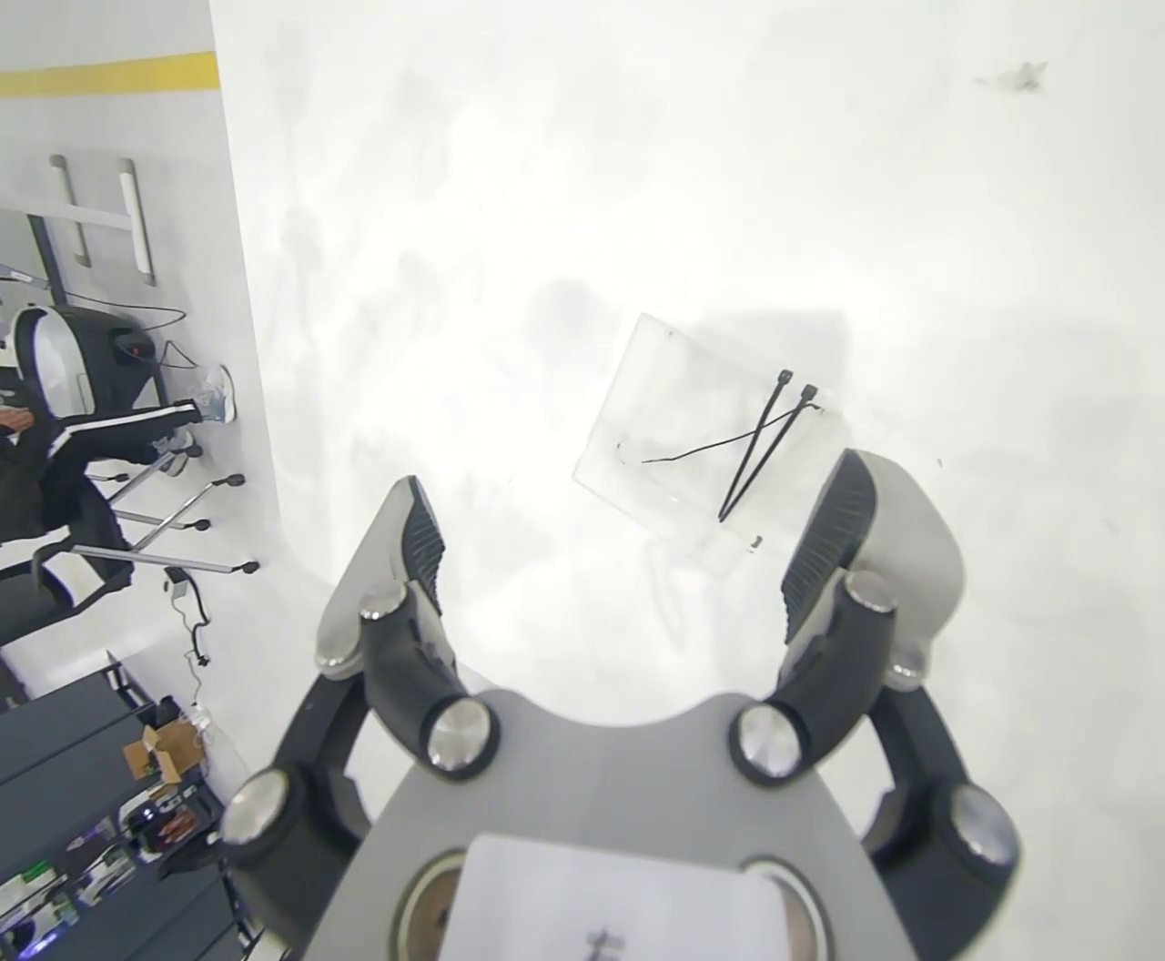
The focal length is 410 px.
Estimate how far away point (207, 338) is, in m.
1.681
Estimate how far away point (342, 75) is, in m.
0.274
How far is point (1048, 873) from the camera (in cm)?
19.5
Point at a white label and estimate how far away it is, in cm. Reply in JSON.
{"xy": [528, 899], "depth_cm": 4.3}
